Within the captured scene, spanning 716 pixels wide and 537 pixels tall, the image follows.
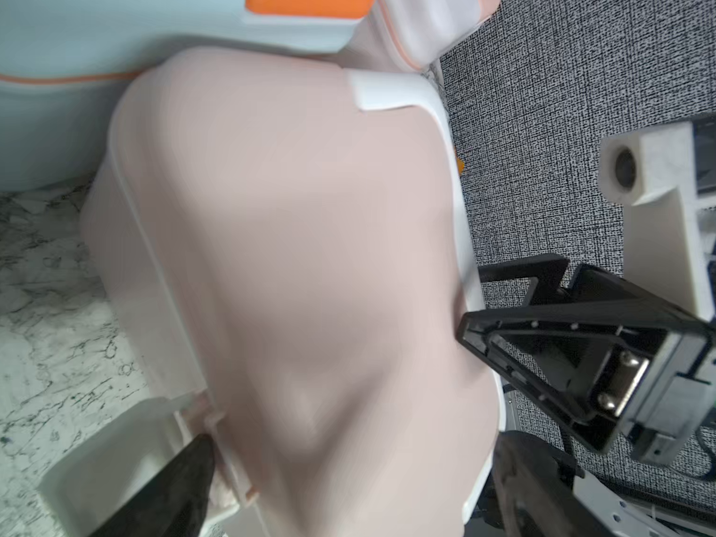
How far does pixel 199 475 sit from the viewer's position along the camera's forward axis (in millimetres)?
82

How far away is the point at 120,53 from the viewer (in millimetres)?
76

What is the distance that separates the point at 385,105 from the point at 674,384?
0.508ft

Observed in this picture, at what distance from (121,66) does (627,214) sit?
214mm

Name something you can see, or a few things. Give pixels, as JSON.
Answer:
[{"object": "white clasp", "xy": [116, 450]}]

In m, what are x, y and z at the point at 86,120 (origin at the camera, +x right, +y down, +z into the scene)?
(-0.084, -0.043, 0.095)

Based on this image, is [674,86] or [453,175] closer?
[453,175]

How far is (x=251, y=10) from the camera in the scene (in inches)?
3.51

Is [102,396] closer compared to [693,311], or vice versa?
[693,311]

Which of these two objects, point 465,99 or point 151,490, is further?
point 465,99

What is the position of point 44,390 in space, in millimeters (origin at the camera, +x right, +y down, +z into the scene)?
(-160, 58, 154)

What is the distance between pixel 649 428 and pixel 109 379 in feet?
0.870

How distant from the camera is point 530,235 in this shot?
573mm

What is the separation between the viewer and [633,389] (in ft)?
0.424

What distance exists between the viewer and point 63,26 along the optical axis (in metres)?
0.064

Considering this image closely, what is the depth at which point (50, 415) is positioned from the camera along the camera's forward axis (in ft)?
0.510

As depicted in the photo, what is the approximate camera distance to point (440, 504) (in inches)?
5.60

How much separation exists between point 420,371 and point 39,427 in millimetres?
190
